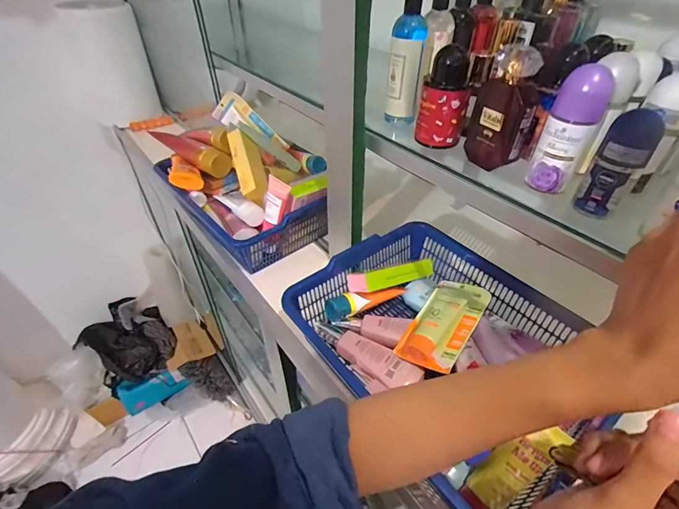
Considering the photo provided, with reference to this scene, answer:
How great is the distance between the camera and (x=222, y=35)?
1178 millimetres

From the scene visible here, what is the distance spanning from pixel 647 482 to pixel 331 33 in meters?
0.441

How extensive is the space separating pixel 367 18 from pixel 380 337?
37.5 centimetres

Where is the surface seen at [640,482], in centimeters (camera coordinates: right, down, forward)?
(15.7, 11.9, 19.0)

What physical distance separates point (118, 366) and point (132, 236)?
1.908 feet

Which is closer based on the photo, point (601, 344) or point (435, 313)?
point (601, 344)

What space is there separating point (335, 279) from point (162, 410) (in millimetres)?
1240

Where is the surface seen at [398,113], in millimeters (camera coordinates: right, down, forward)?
(73, -176, 450)

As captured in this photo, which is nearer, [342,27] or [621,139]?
[621,139]

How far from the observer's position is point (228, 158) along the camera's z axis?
645 millimetres

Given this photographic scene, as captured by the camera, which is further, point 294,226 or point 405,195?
point 405,195

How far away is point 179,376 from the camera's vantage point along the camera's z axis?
1.406m

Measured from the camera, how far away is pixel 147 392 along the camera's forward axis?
1385mm

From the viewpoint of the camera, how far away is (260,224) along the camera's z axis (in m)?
0.587

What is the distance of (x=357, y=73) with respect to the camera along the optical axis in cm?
40.3

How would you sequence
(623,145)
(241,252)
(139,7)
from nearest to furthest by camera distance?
(623,145) < (241,252) < (139,7)

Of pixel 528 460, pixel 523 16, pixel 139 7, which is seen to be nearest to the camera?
pixel 528 460

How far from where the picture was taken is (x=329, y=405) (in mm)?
312

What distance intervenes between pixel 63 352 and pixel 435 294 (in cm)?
134.2

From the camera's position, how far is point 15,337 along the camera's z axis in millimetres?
1101

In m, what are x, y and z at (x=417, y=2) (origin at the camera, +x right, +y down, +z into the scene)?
(0.085, -0.275, 0.395)

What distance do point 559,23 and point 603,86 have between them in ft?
0.696

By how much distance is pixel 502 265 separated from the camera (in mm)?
630
